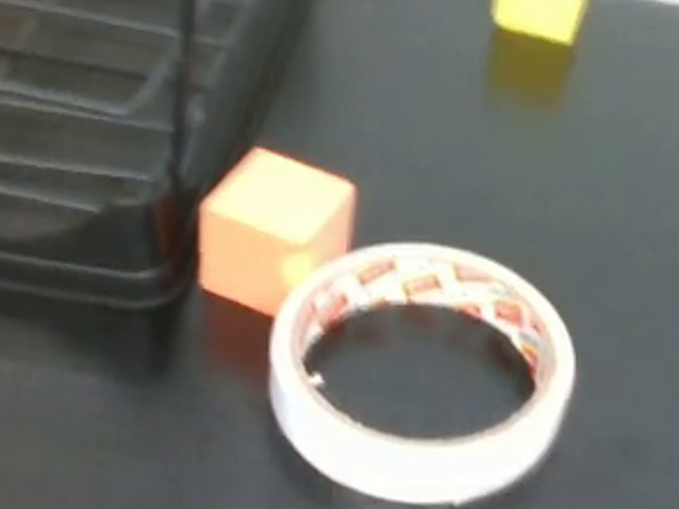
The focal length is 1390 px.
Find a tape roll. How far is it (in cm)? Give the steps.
Position in the image: (471, 466)
Opposite edges: (272, 366), (575, 381)
Size in pixels = sqrt((575 - 272)^2 + (381 - 366)^2) = 303 px
Real size: about 9.4 cm
Distance from the camera = focal length * real size / size in pixels = 1390 * 9.4 / 303 = 43.1 cm
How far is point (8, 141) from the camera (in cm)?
49.1
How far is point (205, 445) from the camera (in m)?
0.42
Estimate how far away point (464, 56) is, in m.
0.60
